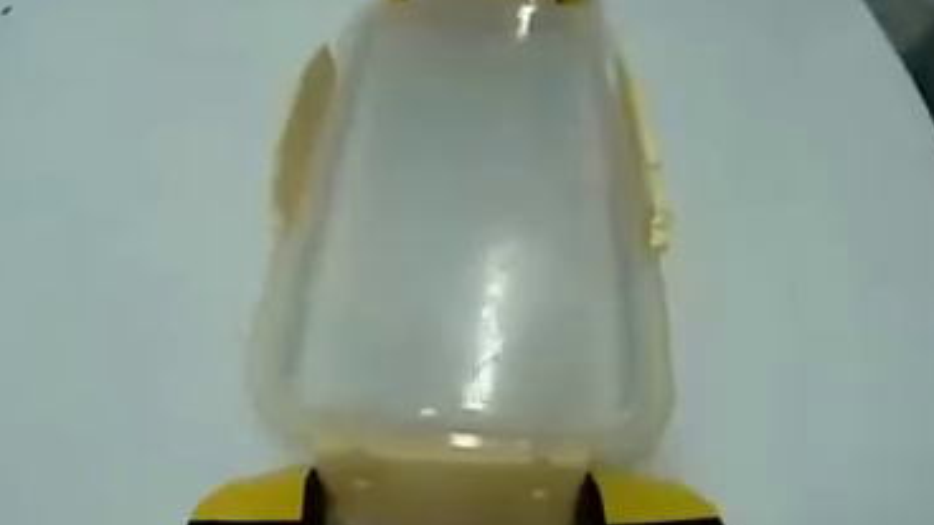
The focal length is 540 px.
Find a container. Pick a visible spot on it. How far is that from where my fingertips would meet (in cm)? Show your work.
Where the fingertips would meet: pixel (445, 431), depth ≈ 12.4 cm
Container: pixel (460, 320), depth ≈ 14.3 cm
Forward = object depth - fingertip depth = 14.3 - 12.4 = 1.9 cm
Right of the fingertips ≈ 0.4 cm
Down from the fingertips ≈ -2.4 cm
Total distance = √(forward² + right² + down²) = √(1.9² + 0.4² + (-2.4)²) = 3.1 cm
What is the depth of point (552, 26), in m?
0.212
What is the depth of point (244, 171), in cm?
17.8
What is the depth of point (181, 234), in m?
0.164
